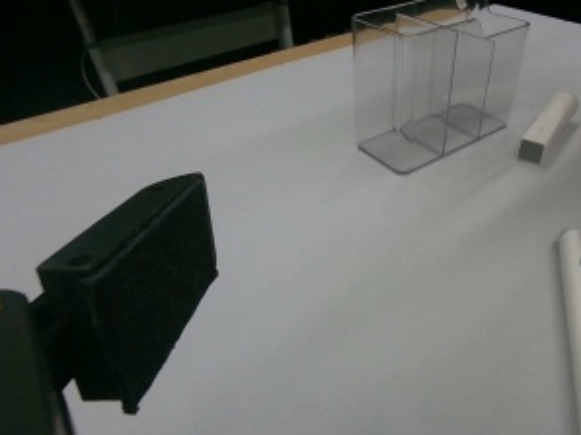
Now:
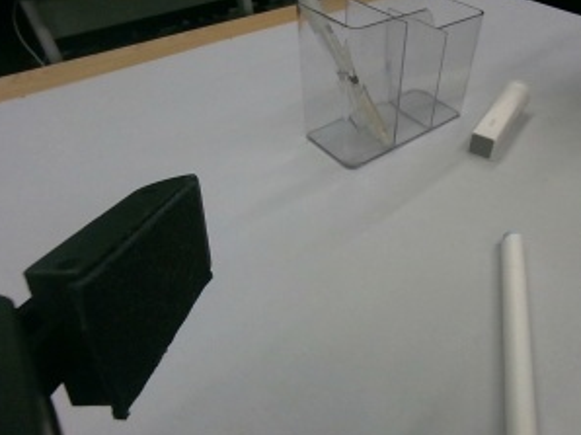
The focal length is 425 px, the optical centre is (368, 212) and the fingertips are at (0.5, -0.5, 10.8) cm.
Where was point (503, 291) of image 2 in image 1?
[563, 285]
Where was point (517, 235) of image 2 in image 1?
[575, 231]
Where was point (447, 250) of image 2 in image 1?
[502, 248]
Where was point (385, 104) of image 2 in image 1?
[433, 117]
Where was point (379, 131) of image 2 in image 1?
[428, 141]
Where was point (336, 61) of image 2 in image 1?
[388, 72]
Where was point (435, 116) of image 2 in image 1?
[482, 127]
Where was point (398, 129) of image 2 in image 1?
[447, 139]
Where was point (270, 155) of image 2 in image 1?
[322, 164]
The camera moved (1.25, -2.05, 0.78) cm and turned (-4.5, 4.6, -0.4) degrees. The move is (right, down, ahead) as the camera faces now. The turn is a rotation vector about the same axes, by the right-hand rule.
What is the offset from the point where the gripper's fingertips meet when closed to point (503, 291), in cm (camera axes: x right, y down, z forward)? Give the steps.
Match in image 1: (563, 285)
Lens distortion: small
With the camera's turn undone = (563, 285) rotated by (4.5, -4.6, 0.4) degrees = (521, 250)
Disparity in y = 250 − 291 = -41 px
Pixels from centre = 250 − 212 = 38 px
Depth = (focal length × move down − pixels from centre × move ahead) ÷ disparity = (425 × (-2.05) − 38 × 0.78) ÷ (-41) = (-871.25 − 29.64) ÷ (-41) = -900.89 ÷ (-41) = 22.0 cm
Right of the camera = (x − centre x) × depth ÷ focal length = (503 − 368) × 22.0 ÷ 425 = 7.0 cm
Down from the camera = (y − centre y) × depth ÷ focal length = (291 − 212) × 22.0 ÷ 425 = 4.1 cm
Offset = (right, down, depth) − fingertips = (7.0, 4.1, 22.0) − (0.5, -0.5, 10.8) = (6.5, 4.6, 11.2) cm
Between the fingers? no
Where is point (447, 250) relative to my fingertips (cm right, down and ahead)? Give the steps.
Match in image 1: (502, 248)
Lens distortion: small
With the camera's turn undone = (502, 248) rotated by (4.5, -4.6, 0.4) degrees = (465, 215)
Disparity in y = 215 − 250 = -35 px
Pixels from centre = 215 − 212 = 3 px
Depth = (focal length × move down − pixels from centre × move ahead) ÷ disparity = (425 × (-2.05) − 3 × 0.78) ÷ (-35) = (-871.25 − 2.34) ÷ (-35) = -873.59 ÷ (-35) = 25.0 cm
Right of the camera = (x − centre x) × depth ÷ focal length = (447 − 368) × 25.0 ÷ 425 = 4.6 cm
Down from the camera = (y − centre y) × depth ÷ focal length = (250 − 212) × 25.0 ÷ 425 = 2.2 cm
Offset = (right, down, depth) − fingertips = (4.6, 2.2, 25.0) − (0.5, -0.5, 10.8) = (4.1, 2.7, 14.2) cm
Between the fingers? no
